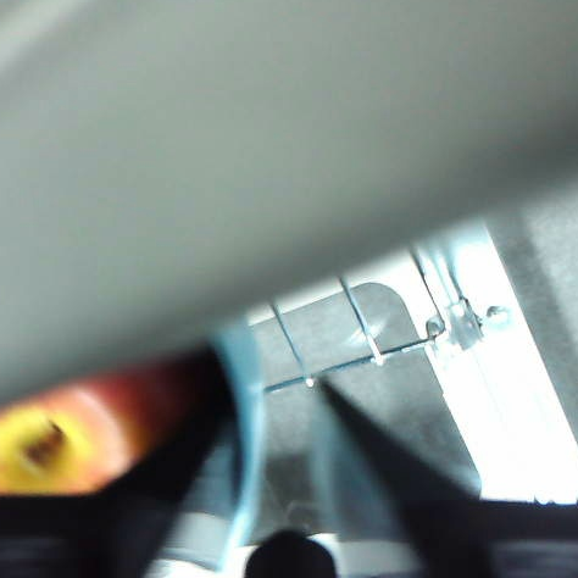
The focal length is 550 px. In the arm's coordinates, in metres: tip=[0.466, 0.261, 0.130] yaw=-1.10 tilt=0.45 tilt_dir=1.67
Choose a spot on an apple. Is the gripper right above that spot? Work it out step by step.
Apple: pixel (28, 442)
Spot straight below the gripper: (385, 297)
Gap right in the picture ~ -0.025 m
Gap up in the picture ~ 0.007 m (measured in the arm's xy plane; from this camera angle, the point appears below the landing spot)
Picture right, in the arm's axes = (cos(yaw), sin(yaw)) = (cos(-1.10), sin(-1.10)) = (0.454, -0.891)
Picture up, in the arm's axes = (-sin(yaw), cos(yaw)) = (0.891, 0.454)
Move = gap right * picture right + gap up * picture up = -0.025 * (0.454, -0.891) + 0.007 * (0.891, 0.454) = (-0.005, 0.025) m
Goal = tip + move = (0.466, 0.261) + (-0.005, 0.025) = (0.461, 0.286) m
Length of the move = sqrt((-0.005)**2 + 0.025**2) = 0.025 m
Lined up (within 0.02 m)? 0.025 >= 0.02, so no
